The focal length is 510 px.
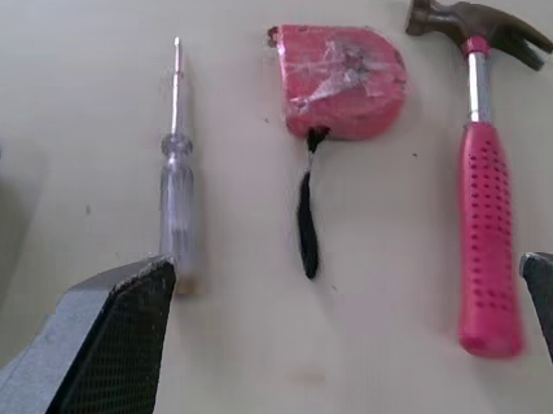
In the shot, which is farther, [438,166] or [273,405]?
[438,166]

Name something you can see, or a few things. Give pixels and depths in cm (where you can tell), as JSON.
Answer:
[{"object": "clear screwdriver", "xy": [174, 167]}, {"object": "pink tape measure", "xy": [339, 79], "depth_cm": 22.3}, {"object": "pink-handled hammer", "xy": [485, 192], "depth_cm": 19.9}]

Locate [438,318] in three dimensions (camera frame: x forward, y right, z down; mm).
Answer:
(188, 62, 43)

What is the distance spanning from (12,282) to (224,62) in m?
0.133

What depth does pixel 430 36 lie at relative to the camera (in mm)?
258

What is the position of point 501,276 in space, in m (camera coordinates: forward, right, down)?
(0.184, 0.084, 0.026)

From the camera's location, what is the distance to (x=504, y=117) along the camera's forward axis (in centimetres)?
23.2

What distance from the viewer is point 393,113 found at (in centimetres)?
22.2

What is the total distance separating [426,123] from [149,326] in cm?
18.1

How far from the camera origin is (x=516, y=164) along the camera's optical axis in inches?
8.61

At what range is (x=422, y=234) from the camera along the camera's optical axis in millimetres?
205

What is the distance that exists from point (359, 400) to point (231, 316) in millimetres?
55

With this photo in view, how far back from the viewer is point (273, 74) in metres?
0.243

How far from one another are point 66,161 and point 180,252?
0.215 ft

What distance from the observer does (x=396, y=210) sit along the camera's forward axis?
0.690 ft

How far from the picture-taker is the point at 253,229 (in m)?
0.203

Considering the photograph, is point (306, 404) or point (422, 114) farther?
point (422, 114)
